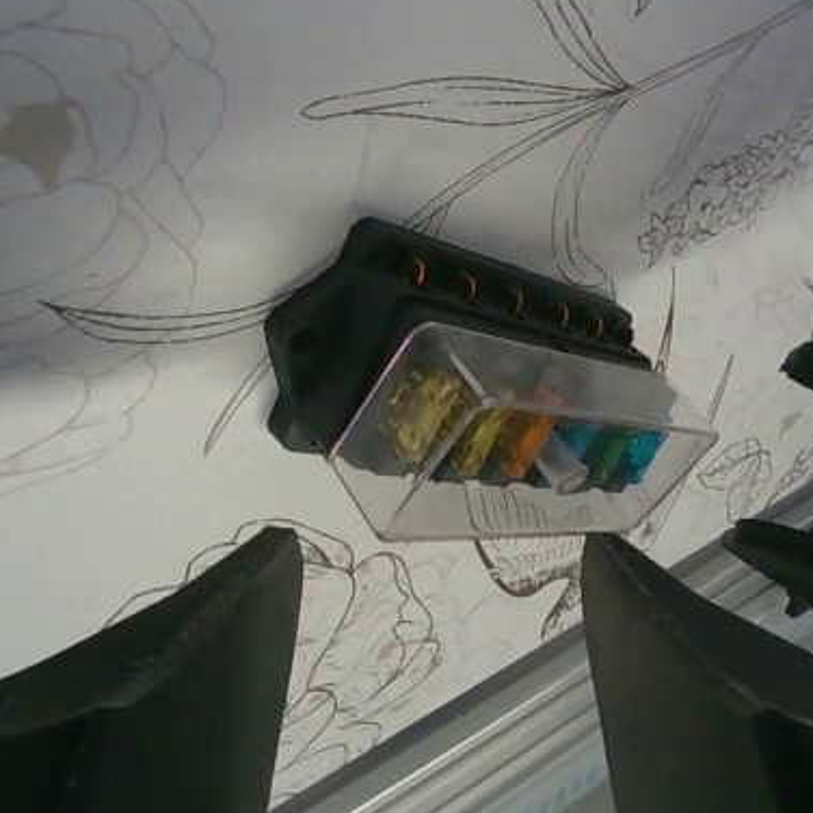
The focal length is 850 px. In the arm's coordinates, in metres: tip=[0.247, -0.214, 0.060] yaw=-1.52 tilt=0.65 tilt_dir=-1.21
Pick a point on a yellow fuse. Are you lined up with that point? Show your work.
Yellow fuse: at (427, 398)
Going straight down, the gripper lands at: (305, 432)
Offset right in the picture ≈ 0.018 m
Offset up in the picture ≈ 0.012 m
Picture right, in the arm's axes = (cos(yaw), sin(yaw)) = (cos(-1.52), sin(-1.52)) = (0.051, -0.999)
Picture up, in the arm's axes = (-sin(yaw), cos(yaw)) = (0.999, 0.051)
Move = offset right * picture right + offset up * picture up = 0.018 * (0.051, -0.999) + 0.012 * (0.999, 0.051) = (0.013, -0.017) m
New position = tip + move = (0.247, -0.214) + (0.013, -0.017) = (0.260, -0.231) m
Length of the move = sqrt(0.013^2 + (-0.017)^2) = 0.021 m
Lined up (within 0.02 m)? 0.021 >= 0.02, so no
